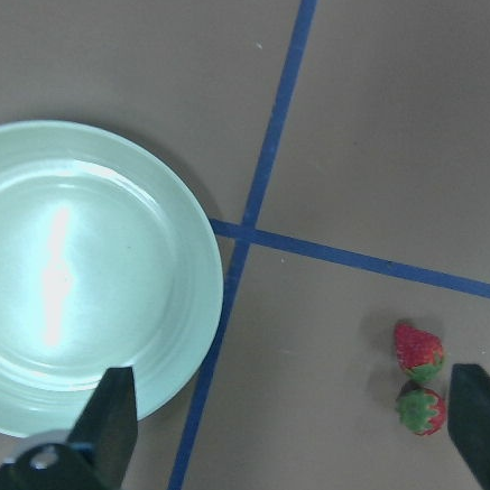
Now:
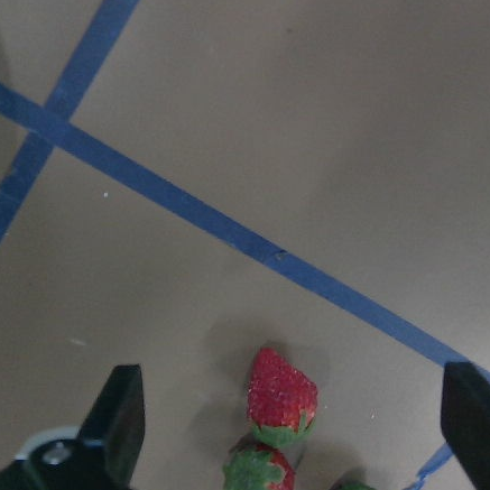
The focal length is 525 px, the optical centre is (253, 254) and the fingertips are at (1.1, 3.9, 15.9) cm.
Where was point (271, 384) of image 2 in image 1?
[410, 342]
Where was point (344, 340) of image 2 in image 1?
[446, 305]
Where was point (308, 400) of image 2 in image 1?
[436, 345]
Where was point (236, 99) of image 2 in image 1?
[338, 188]
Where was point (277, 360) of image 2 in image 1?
[408, 328]
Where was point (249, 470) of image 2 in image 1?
[413, 403]
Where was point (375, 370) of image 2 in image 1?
[473, 319]
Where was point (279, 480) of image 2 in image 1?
[435, 403]
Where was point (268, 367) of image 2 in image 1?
[404, 333]
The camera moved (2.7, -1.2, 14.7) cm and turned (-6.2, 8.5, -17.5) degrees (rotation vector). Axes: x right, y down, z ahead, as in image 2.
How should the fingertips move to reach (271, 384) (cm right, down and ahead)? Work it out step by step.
Same point in image 1: (410, 342)
Lens distortion: small
Corrected for the turn = (410, 342) rotated by (6.2, -8.5, 17.5) degrees = (304, 313)
Disparity in y = 313 - 384 = -71 px
Pixels from centre = 313 - 254 = 59 px
Depth = (focal length * move down - pixels from centre * move ahead) / disparity = (525 * (-1.2) - 59 * 14.7) / (-71) = (-630 - 867.3) / (-71) = -1497.3 / (-71) = 21.1 cm
Right of the camera = (x - centre x) * depth / focal length = (271 - 253) * 21.1 / 525 = 0.7 cm
Down from the camera = (y - centre y) * depth / focal length = (384 - 254) * 21.1 / 525 = 5.2 cm
From the fingertips = (right, down, depth) - fingertips = (0.7, 5.2, 21.1) - (1.1, 3.9, 15.9) = (-0.4, 1.3, 5.2) cm
Between the fingers? no
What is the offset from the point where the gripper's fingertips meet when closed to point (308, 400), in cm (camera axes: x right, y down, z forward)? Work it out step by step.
Same point in image 1: (436, 345)
Lens distortion: small
Corrected for the turn = (436, 345) rotated by (6.2, -8.5, 17.5) degrees = (326, 322)
Disparity in y = 322 - 400 = -78 px
Pixels from centre = 322 - 254 = 68 px
Depth = (focal length * move down - pixels from centre * move ahead) / disparity = (525 * (-1.2) - 68 * 14.7) / (-78) = (-630 - 999.6) / (-78) = -1629.6 / (-78) = 20.9 cm
Right of the camera = (x - centre x) * depth / focal length = (308 - 253) * 20.9 / 525 = 2.2 cm
Down from the camera = (y - centre y) * depth / focal length = (400 - 254) * 20.9 / 525 = 5.8 cm
From the fingertips = (right, down, depth) - fingertips = (2.2, 5.8, 20.9) - (1.1, 3.9, 15.9) = (1.1, 1.9, 5.0) cm
Between the fingers? no
